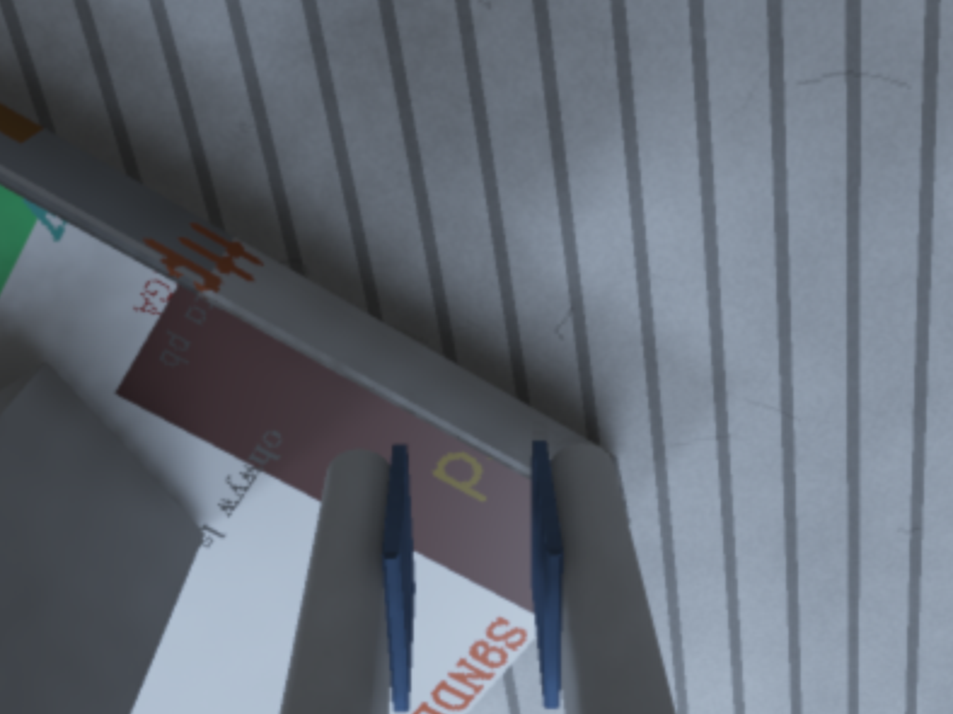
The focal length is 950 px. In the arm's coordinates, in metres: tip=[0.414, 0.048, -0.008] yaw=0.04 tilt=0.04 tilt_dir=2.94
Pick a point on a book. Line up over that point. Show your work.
Book: at (170, 327)
Going straight down, the gripper lands at: (476, 343)
Error right in the image ≈ -0.040 m
Error up in the image ≈ 0.013 m
Image right, in the arm's axes = (cos(yaw), sin(yaw)) = (cos(0.04), sin(0.04)) = (0.999, 0.040)
Image up, in the arm's axes = (-sin(yaw), cos(yaw)) = (-0.040, 0.999)
Move = error right × image right + error up × image up = -0.040 × (0.999, 0.040) + 0.013 × (-0.040, 0.999) = (-0.040, 0.011) m
Goal = tip + move = (0.414, 0.048) + (-0.040, 0.011) = (0.374, 0.059) m
Length of the move = √((-0.040)² + 0.011²) = 0.041 m
Lined up already (within 0.02 m)? 0.041 ≥ 0.02, so no
